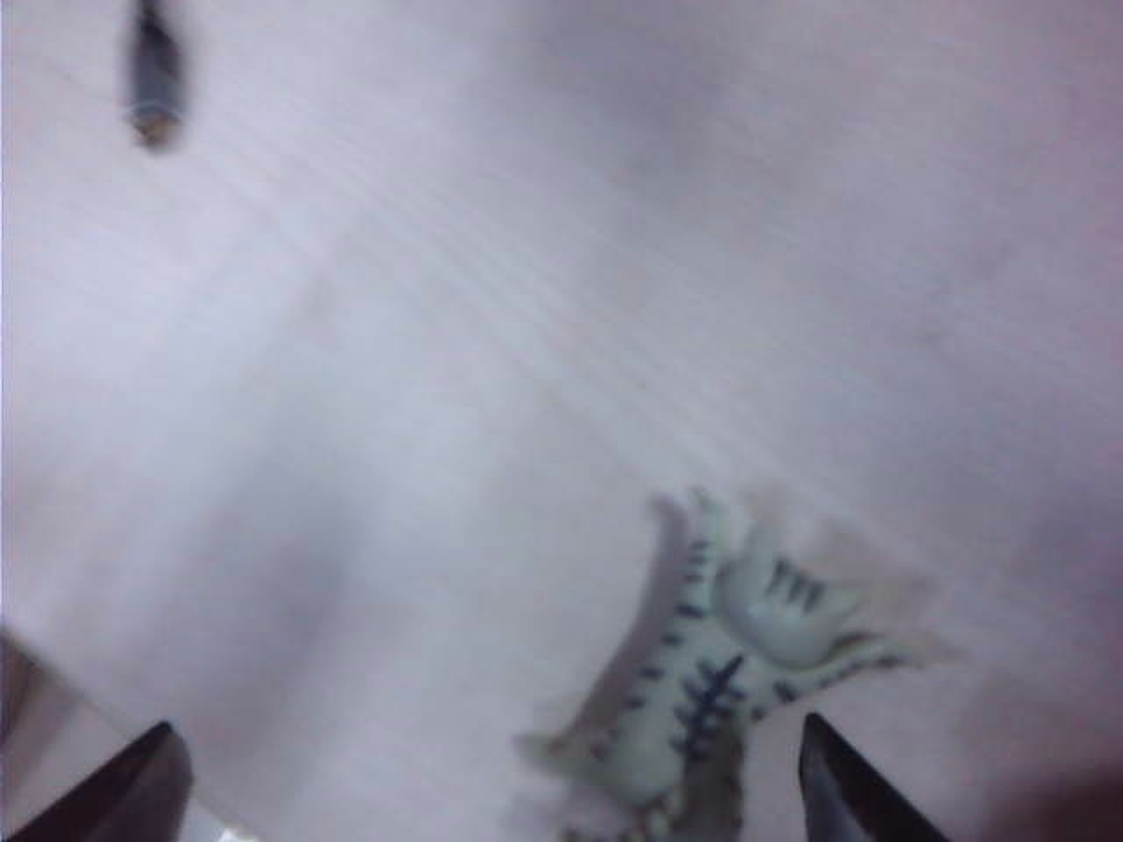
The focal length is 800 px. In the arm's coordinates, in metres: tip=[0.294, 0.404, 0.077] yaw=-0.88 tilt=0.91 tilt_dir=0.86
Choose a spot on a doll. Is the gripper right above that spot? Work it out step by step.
Doll: at (720, 676)
Spot straight below the gripper: (569, 724)
Error right in the image ≈ 0.025 m
Error up in the image ≈ 0.008 m
Image right, in the arm's axes = (cos(yaw), sin(yaw)) = (cos(-0.88), sin(-0.88)) = (0.637, -0.771)
Image up, in the arm's axes = (-sin(yaw), cos(yaw)) = (0.771, 0.637)
Move = error right × image right + error up × image up = 0.025 × (0.637, -0.771) + 0.008 × (0.771, 0.637) = (0.022, -0.014) m
New position = tip + move = (0.294, 0.404) + (0.022, -0.014) = (0.316, 0.390) m
Distance to move = √(0.022² + (-0.014)²) = 0.026 m
Lined up (within 0.02 m)? 0.026 ≥ 0.02, so no
